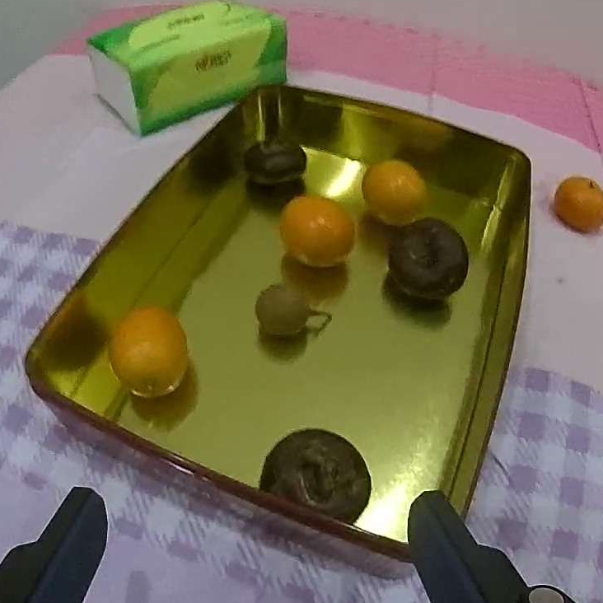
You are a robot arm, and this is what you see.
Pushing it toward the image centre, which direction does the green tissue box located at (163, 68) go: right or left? right
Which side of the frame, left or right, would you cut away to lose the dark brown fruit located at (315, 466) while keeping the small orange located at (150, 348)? right
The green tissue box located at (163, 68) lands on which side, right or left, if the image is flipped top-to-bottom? left
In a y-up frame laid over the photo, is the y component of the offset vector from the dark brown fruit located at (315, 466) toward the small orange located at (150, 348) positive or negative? positive
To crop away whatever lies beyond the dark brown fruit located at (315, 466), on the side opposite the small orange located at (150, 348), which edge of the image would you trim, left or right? right
